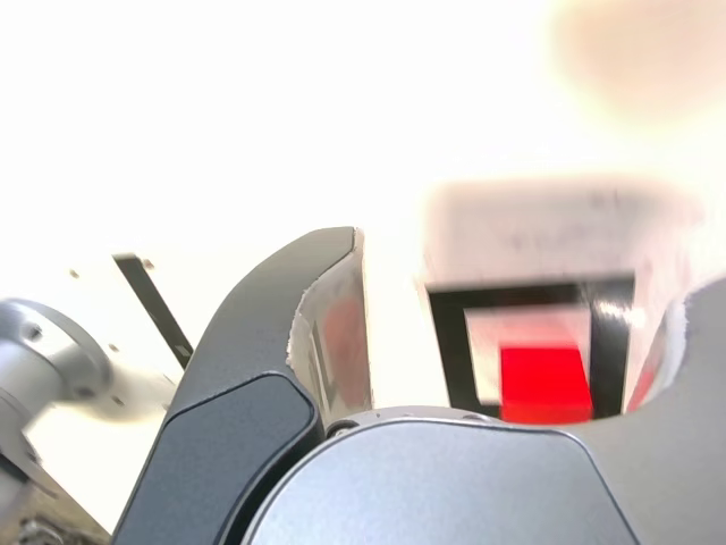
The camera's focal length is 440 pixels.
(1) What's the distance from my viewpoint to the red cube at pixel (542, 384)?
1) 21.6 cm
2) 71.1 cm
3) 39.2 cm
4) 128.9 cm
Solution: 1
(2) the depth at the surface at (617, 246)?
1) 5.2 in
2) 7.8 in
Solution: 2
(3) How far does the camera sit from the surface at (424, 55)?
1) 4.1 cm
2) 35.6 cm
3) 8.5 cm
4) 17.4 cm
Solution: 4
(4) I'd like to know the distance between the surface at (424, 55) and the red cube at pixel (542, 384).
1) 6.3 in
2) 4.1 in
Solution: 1
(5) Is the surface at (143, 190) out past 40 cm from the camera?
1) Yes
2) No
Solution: 2
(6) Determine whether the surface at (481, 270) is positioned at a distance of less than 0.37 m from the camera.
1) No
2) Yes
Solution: 2
